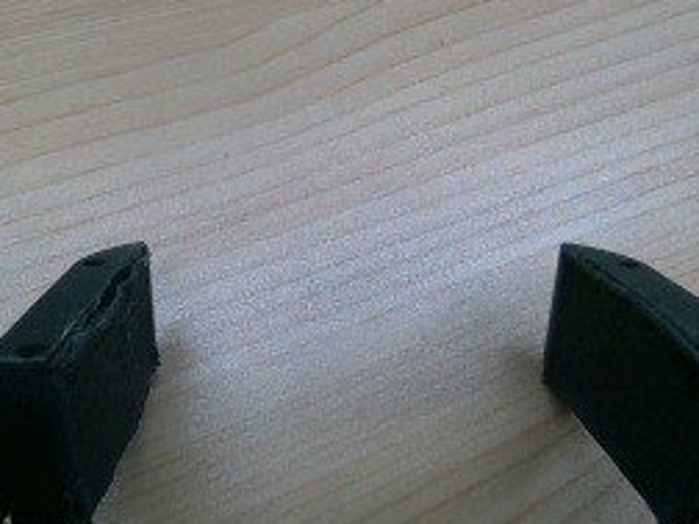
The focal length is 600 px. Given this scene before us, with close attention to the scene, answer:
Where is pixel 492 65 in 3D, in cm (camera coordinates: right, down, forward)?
(3.3, -4.6, 14.3)

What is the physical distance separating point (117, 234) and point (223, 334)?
0.099 feet

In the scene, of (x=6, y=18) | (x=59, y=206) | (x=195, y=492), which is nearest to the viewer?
(x=195, y=492)

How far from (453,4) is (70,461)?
13.7 centimetres

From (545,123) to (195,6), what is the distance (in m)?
0.09

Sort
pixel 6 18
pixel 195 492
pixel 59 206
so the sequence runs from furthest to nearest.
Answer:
pixel 6 18 > pixel 59 206 > pixel 195 492

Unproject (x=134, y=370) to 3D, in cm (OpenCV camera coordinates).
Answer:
(-3.0, 1.5, 8.1)

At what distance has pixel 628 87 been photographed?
143mm

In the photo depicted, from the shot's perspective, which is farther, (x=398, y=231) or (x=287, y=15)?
(x=287, y=15)

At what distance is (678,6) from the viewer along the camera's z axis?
15.8 cm

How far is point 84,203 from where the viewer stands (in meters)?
0.12

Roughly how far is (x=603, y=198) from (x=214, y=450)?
0.09 m

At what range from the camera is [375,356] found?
0.11 m

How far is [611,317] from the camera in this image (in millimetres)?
78

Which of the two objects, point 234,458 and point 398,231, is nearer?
point 234,458

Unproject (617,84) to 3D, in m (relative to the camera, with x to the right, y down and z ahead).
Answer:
(0.061, -0.041, 0.143)

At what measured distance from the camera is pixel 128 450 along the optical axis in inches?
3.78

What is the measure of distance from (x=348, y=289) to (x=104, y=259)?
0.05 metres

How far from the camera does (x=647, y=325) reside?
2.82 inches

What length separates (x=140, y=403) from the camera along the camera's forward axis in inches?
3.68

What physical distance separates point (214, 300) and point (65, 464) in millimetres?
50

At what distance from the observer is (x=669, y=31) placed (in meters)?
0.15

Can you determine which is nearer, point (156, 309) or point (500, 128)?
point (156, 309)
